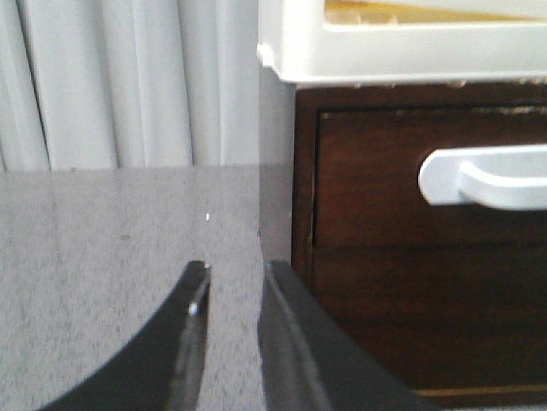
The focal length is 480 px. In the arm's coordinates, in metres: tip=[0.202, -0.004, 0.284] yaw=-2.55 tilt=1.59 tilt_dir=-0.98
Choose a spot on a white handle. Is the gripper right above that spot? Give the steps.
White handle: at (483, 178)
Spot straight below the gripper: below the picture
Error right in the picture: about 0.127 m
Error up in the picture: about 0.127 m
Picture right, in the arm's axes = (cos(yaw), sin(yaw)) = (cos(-2.55), sin(-2.55)) = (-0.830, -0.558)
Picture up, in the arm's axes = (-sin(yaw), cos(yaw)) = (0.558, -0.830)
Move = error right * picture right + error up * picture up = 0.127 * (-0.830, -0.558) + 0.127 * (0.558, -0.830) = (-0.035, -0.176) m
New position = tip + move = (0.202, -0.004) + (-0.035, -0.176) = (0.167, -0.180) m
Distance to move = sqrt((-0.035)^2 + (-0.176)^2) = 0.179 m
Lined up (within 0.02 m)? 0.179 >= 0.02, so no
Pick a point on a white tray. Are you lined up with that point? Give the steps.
White tray: at (393, 36)
Spot straight below the gripper: below the picture
Error right in the picture: about 0.086 m
Error up in the picture: about 0.158 m
Picture right, in the arm's axes = (cos(yaw), sin(yaw)) = (cos(-2.55), sin(-2.55)) = (-0.830, -0.558)
Picture up, in the arm's axes = (-sin(yaw), cos(yaw)) = (0.558, -0.830)
Move = error right * picture right + error up * picture up = 0.086 * (-0.830, -0.558) + 0.158 * (0.558, -0.830) = (0.017, -0.179) m
New position = tip + move = (0.202, -0.004) + (0.017, -0.179) = (0.219, -0.183) m
Distance to move = sqrt(0.017^2 + (-0.179)^2) = 0.180 m
Lined up (within 0.02 m)? 0.180 >= 0.02, so no
